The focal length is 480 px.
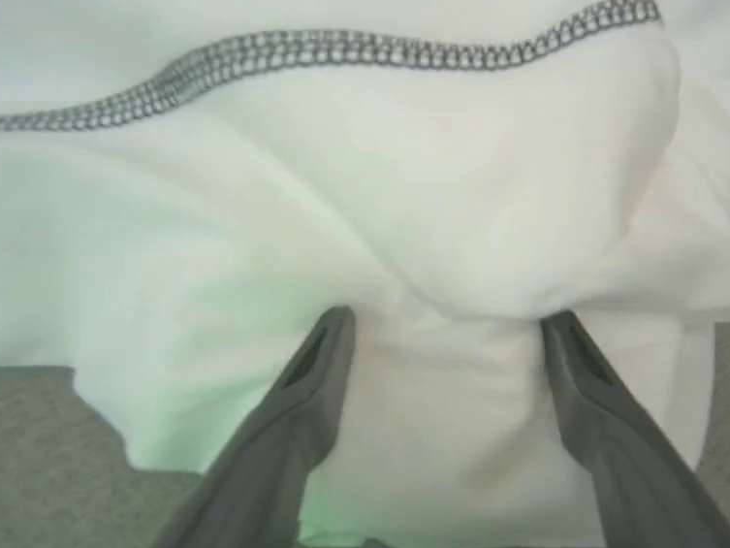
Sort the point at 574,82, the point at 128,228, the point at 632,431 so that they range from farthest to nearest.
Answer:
the point at 128,228
the point at 574,82
the point at 632,431

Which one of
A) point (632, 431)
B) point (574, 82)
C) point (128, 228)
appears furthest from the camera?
point (128, 228)

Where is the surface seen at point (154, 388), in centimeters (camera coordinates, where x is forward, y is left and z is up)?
(11.6, 4.5, -2.5)

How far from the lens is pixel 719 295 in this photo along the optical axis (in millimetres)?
101

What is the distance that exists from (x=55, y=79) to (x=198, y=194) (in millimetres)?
53

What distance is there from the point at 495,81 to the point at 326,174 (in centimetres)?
4.2

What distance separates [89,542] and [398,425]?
0.229 ft

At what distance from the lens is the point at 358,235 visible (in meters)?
0.110

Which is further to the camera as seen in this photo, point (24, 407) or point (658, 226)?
point (24, 407)

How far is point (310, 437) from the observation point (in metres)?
0.084

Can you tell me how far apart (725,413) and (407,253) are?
118 millimetres

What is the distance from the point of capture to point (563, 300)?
94 mm

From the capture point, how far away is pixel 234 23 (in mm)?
113

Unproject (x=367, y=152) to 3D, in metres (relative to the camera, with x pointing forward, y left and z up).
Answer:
(0.103, -0.001, 0.026)

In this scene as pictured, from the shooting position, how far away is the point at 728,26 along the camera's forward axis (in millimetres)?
112

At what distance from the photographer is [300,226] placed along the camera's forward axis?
113 millimetres

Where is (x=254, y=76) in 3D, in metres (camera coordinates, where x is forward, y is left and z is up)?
(0.110, 0.024, 0.043)

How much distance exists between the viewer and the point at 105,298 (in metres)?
0.127

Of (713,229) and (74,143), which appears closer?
(713,229)

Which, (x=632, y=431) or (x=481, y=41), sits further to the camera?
(x=481, y=41)

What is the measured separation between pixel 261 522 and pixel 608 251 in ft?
0.251

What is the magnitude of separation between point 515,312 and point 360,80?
0.060 meters

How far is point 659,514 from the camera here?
56 mm
